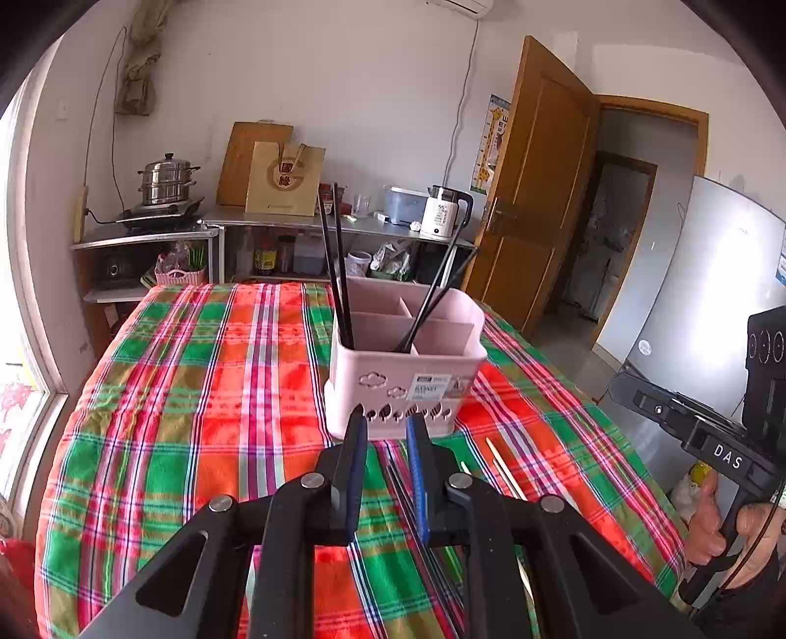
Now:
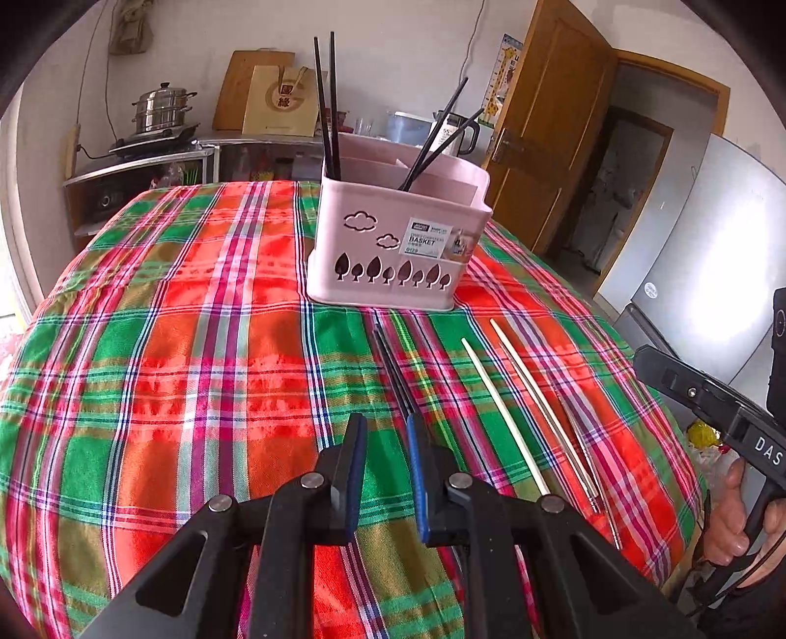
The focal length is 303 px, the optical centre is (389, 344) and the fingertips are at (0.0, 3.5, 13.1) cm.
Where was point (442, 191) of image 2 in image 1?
[442, 335]
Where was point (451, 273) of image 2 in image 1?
[452, 407]
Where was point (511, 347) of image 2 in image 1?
[503, 463]
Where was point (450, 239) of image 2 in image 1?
[450, 384]
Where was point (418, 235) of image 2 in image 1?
[422, 385]
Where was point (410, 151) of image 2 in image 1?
[414, 289]
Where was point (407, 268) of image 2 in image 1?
[414, 409]
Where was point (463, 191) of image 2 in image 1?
[461, 331]
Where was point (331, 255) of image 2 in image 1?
[349, 405]
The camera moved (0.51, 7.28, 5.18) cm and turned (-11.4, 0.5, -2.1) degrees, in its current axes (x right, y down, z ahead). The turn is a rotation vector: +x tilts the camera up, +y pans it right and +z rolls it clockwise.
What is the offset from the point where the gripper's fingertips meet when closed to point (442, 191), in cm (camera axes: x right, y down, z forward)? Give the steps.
In image 1: (442, 335)
Lens distortion: too large to triangulate
Depth by eye ≈ 25.4 cm
Right of the camera ≈ 4.9 cm
Down from the camera ≈ -14.2 cm
Offset = (right, down, depth) − fingertips = (4.9, -14.2, 25.4) − (0.0, 3.5, 13.1) = (4.9, -17.7, 12.3) cm
Would closing now pinch that exact spot? no
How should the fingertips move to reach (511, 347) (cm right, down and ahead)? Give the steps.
In image 1: (503, 463)
Lens distortion: too large to triangulate
Depth by eye ≈ 27.1 cm
Right of the camera ≈ 11.5 cm
Down from the camera ≈ 0.3 cm
Offset = (right, down, depth) − fingertips = (11.5, 0.3, 27.1) − (0.0, 3.5, 13.1) = (11.5, -3.2, 14.0) cm
Would closing now pinch that exact spot? no
